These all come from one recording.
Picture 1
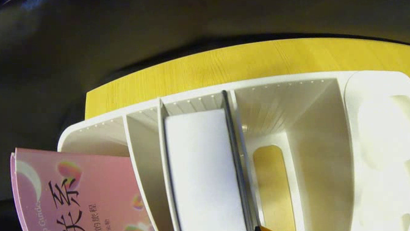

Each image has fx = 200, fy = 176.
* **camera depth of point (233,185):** 89 mm.
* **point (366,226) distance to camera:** 100 mm.
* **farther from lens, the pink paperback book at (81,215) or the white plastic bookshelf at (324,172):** The white plastic bookshelf.
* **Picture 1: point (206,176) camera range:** 92 mm.
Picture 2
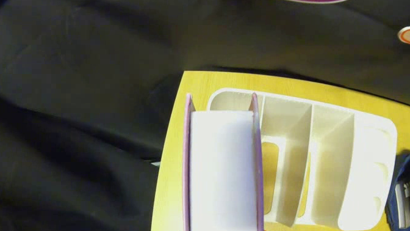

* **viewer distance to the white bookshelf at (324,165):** 369 mm.
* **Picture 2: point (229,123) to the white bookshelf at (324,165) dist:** 384 mm.
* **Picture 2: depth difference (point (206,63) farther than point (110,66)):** 106 mm.
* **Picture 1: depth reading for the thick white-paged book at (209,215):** 84 mm.
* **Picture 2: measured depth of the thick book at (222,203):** 89 mm.
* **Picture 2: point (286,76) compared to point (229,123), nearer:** Point (229,123).
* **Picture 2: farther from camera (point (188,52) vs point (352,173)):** Point (188,52).
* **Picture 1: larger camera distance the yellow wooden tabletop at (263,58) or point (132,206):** The yellow wooden tabletop at (263,58).
